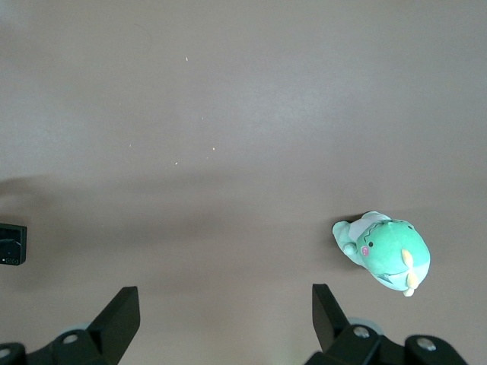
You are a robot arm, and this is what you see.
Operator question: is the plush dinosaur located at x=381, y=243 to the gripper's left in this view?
no
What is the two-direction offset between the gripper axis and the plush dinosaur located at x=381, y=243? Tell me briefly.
It's 22.1 centimetres right and 6.4 centimetres down.
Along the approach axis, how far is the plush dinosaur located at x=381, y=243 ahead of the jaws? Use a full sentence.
The remaining forward travel before the fingers are even with the plush dinosaur located at x=381, y=243 is 27.5 centimetres.
